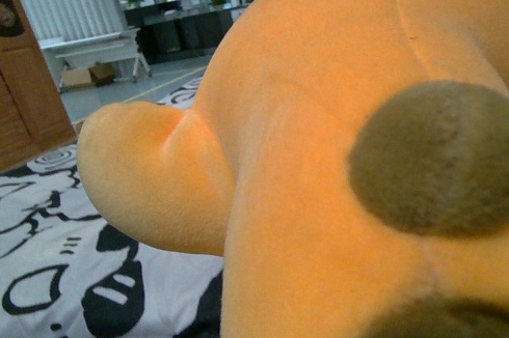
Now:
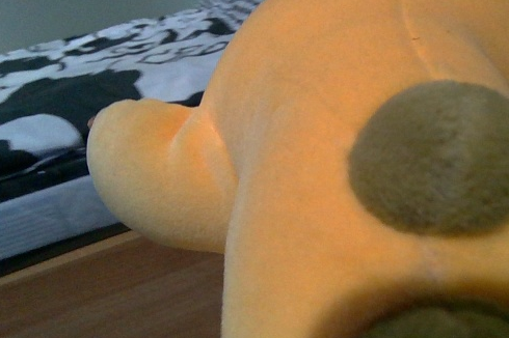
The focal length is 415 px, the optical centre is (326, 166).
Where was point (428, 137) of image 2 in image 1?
moved
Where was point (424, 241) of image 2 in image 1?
moved
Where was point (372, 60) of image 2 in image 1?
moved
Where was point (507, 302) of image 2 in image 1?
on the gripper
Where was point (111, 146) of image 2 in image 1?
moved
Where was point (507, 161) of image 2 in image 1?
on the gripper
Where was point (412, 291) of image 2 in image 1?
moved
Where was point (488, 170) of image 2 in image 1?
on the gripper
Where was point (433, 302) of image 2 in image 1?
on the gripper
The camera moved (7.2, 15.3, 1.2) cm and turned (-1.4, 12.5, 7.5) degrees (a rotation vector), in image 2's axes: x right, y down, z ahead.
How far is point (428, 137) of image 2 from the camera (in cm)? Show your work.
Same point in image 1: it moved, so can't triangulate
Depth by eye ≈ 7.7 cm
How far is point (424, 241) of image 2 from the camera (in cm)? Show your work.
Same point in image 1: it moved, so can't triangulate
Depth by eye ≈ 7.3 cm
